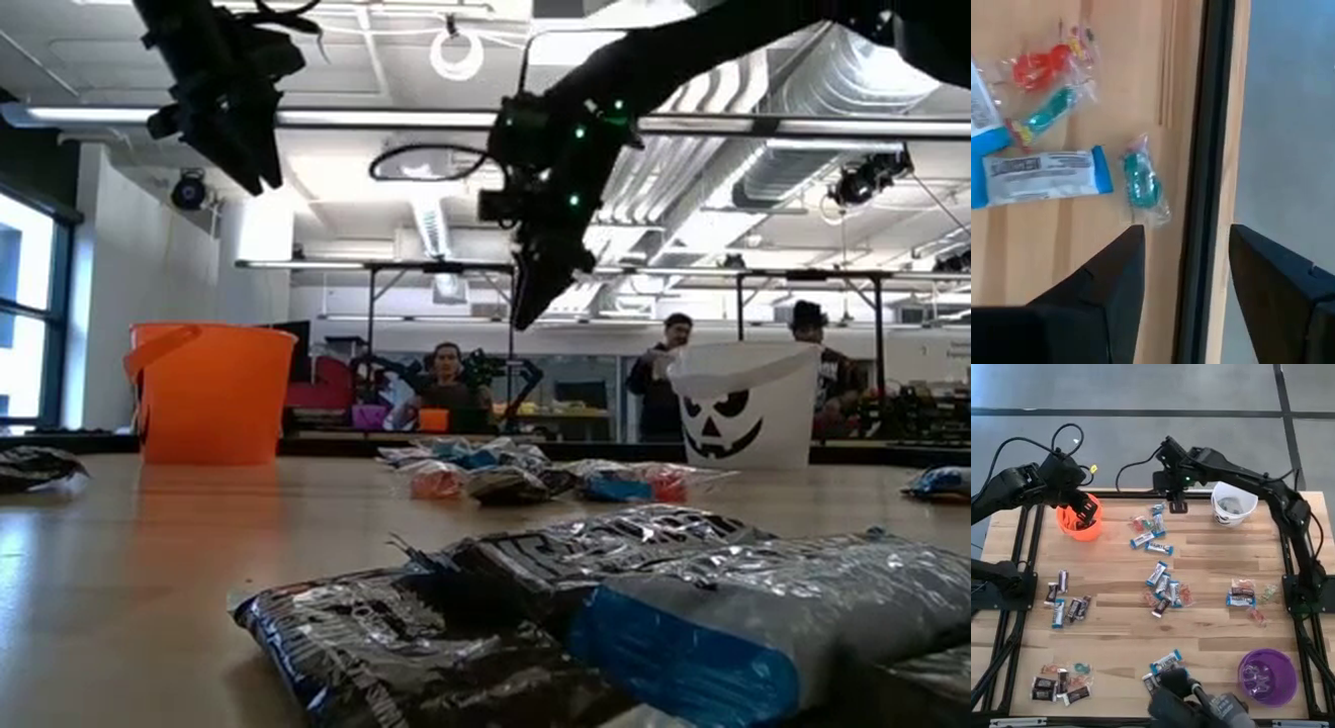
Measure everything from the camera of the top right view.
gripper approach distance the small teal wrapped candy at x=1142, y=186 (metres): 0.128
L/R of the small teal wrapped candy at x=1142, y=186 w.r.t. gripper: left
